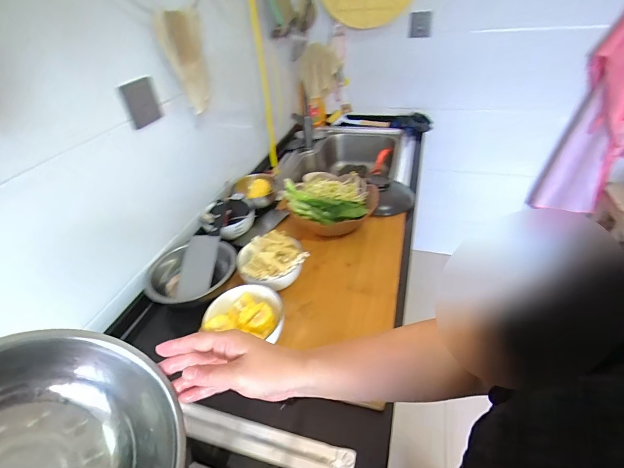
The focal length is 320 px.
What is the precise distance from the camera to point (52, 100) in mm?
729

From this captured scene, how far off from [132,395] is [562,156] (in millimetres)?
1568

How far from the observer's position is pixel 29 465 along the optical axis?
0.924 ft

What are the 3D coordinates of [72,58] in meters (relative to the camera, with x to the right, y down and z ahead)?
(-0.499, -0.366, 0.674)

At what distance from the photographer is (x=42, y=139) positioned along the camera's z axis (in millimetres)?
775

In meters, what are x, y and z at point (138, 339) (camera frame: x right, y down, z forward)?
(-0.386, 0.235, 0.718)

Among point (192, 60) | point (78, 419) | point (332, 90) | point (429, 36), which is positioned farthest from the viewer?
point (429, 36)

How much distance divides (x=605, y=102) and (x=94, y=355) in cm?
160.8

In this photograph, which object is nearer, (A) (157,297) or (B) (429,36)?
(A) (157,297)

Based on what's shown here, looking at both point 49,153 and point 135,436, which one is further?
point 49,153

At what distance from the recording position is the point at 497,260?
1.892 meters

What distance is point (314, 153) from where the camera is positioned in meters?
1.286

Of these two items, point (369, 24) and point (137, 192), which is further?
point (369, 24)

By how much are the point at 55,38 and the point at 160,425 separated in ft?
2.466

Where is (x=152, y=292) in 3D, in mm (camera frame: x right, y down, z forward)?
(-340, 125, 688)

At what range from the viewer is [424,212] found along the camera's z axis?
5.597 feet

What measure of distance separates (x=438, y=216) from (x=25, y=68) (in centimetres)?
167.5

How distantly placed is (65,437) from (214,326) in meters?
0.287

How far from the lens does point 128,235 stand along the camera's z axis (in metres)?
0.993

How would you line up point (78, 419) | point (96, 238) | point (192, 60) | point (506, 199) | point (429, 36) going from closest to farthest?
point (78, 419) < point (192, 60) < point (96, 238) < point (429, 36) < point (506, 199)

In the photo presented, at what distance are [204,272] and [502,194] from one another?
63.05 inches

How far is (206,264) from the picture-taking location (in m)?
0.788

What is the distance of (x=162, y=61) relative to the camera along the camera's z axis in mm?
706
